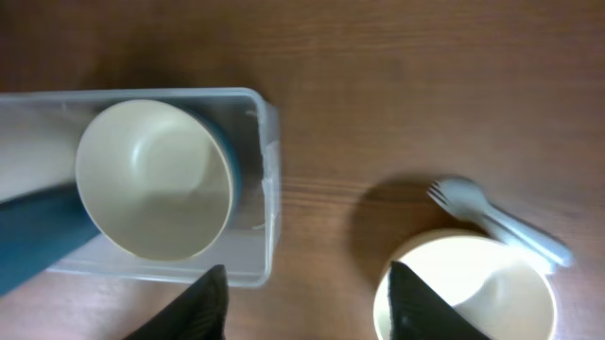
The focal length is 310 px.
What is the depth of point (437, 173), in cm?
34.1
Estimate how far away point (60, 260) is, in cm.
33.6
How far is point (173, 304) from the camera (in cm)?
6.9
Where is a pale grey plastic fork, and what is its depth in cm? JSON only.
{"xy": [501, 227], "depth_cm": 34.0}
